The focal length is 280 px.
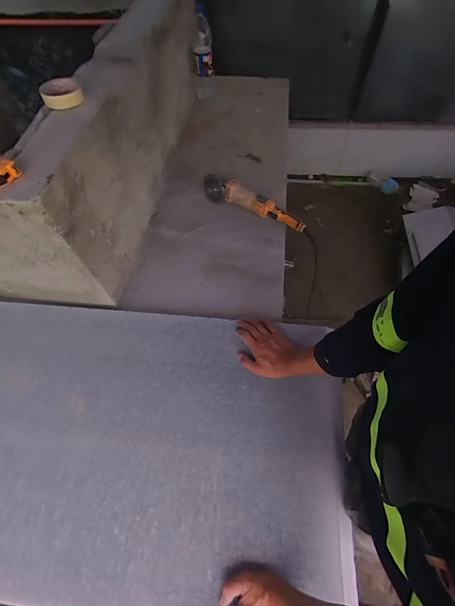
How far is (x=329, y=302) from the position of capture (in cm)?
172.6

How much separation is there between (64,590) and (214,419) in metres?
0.39

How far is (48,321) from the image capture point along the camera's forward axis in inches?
30.38

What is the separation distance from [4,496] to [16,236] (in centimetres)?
54.9

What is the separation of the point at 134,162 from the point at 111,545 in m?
0.96

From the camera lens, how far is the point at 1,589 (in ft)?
1.68

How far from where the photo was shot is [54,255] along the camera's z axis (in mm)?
627

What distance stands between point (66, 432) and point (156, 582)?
0.35m

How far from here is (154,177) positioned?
101.8cm

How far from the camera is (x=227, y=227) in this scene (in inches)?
38.03

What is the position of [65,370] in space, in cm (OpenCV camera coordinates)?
(-42.0, 17.7, 72.5)

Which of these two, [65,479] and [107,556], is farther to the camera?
[65,479]

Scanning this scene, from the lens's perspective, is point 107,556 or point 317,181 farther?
point 317,181

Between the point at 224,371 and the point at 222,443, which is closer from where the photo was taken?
the point at 222,443

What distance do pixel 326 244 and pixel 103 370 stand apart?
166.0 centimetres

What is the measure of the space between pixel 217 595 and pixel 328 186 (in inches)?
93.62

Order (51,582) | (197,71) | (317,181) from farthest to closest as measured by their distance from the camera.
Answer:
(317,181), (197,71), (51,582)

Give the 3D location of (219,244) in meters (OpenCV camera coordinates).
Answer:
(-0.028, -0.196, 0.937)

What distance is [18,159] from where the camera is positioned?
1.740ft

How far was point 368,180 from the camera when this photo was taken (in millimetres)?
2348

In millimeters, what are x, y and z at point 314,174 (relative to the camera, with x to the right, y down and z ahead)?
(707, -1047, 2273)

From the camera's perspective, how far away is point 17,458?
0.63 m

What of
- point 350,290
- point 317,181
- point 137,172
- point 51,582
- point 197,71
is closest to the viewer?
point 51,582
